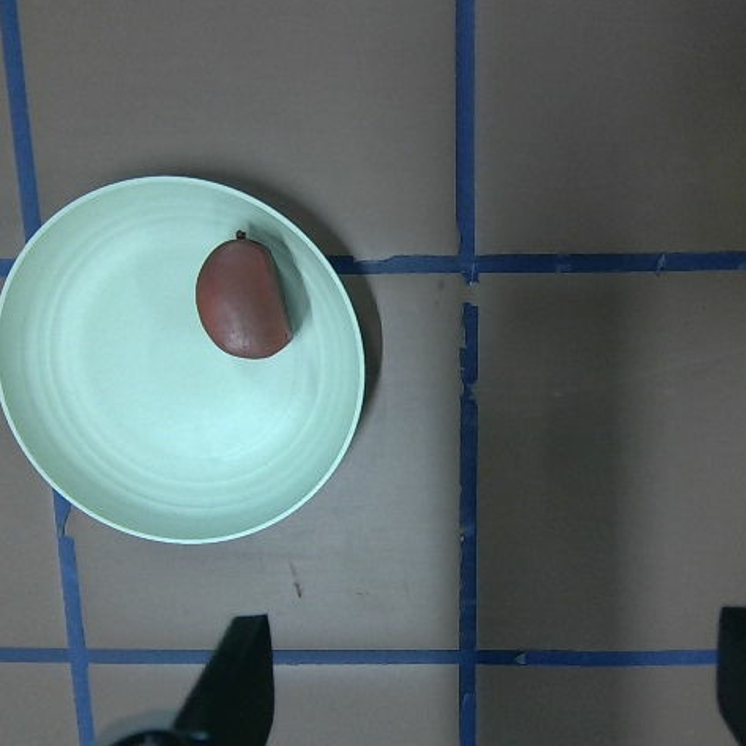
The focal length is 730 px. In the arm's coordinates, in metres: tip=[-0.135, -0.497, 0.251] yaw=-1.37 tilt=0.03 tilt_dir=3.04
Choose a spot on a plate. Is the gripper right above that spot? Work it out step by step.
Plate: pixel (185, 442)
Going straight down, the gripper lands at: (462, 405)
Offset right in the image ≈ -0.161 m
Offset up in the image ≈ -0.019 m
Image right, in the arm's axes = (cos(yaw), sin(yaw)) = (cos(-1.37), sin(-1.37)) = (0.199, -0.980)
Image up, in the arm's axes = (-sin(yaw), cos(yaw)) = (0.980, 0.199)
Move = offset right · image right + offset up · image up = -0.161 · (0.199, -0.980) + (-0.019) · (0.980, 0.199) = (-0.051, 0.154) m
New position = tip + move = (-0.135, -0.497) + (-0.051, 0.154) = (-0.186, -0.343) m
Distance to move = √((-0.051)² + 0.154²) = 0.162 m
Lined up (within 0.02 m)? 0.162 ≥ 0.02, so no
